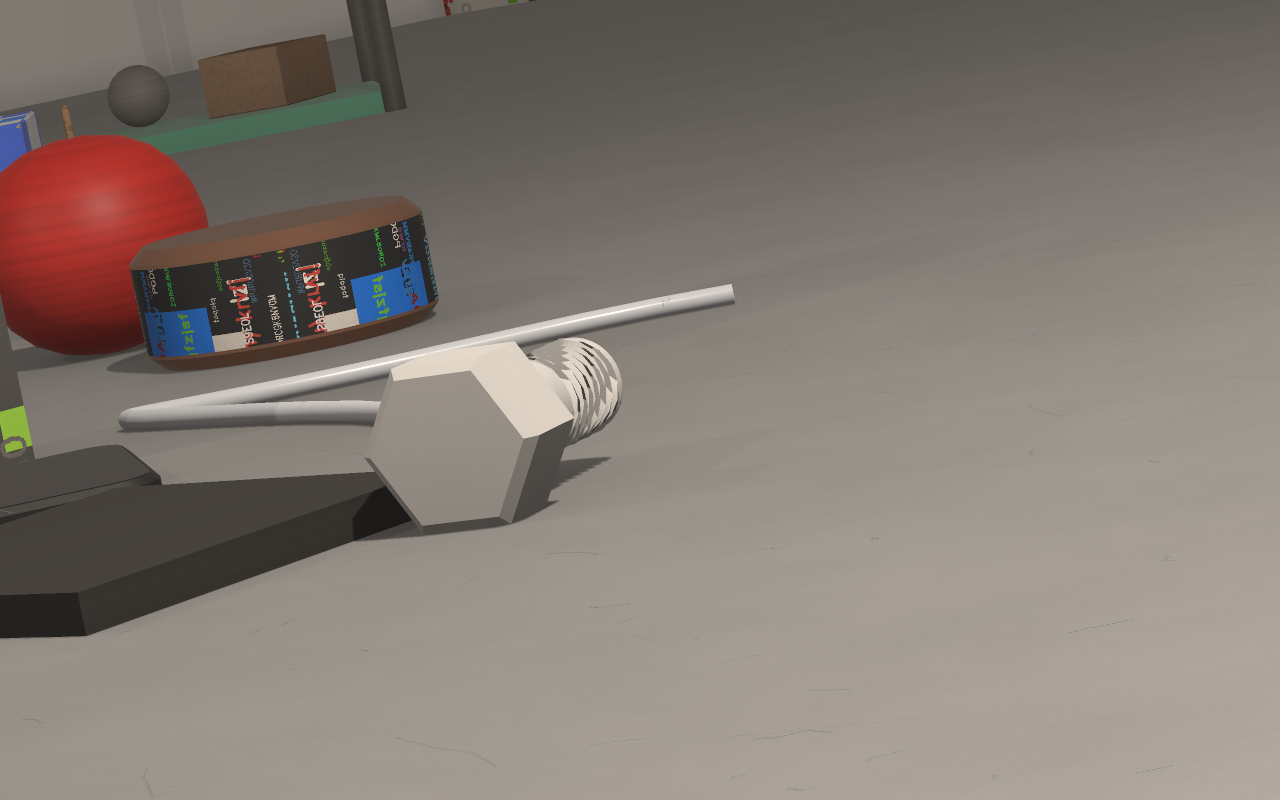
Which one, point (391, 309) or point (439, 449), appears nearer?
point (439, 449)

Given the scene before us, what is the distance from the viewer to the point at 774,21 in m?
2.78

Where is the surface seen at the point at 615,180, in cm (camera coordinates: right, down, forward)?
(-1.0, -8.6, 150.4)

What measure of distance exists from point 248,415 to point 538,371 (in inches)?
8.31

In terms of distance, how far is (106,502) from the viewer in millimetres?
773

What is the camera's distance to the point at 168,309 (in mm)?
1076

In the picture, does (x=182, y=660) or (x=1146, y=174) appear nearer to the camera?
(x=182, y=660)

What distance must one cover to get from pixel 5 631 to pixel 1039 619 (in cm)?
22.4

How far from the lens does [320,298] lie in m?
1.06

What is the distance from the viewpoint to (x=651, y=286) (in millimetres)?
1073

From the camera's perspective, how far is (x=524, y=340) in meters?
0.98

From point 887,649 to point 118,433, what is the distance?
0.46m

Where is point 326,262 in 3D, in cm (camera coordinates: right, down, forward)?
(-8.7, -3.8, 106.5)

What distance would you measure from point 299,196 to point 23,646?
1.12m

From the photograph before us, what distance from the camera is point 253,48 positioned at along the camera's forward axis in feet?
8.50

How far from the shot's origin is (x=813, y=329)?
0.90m
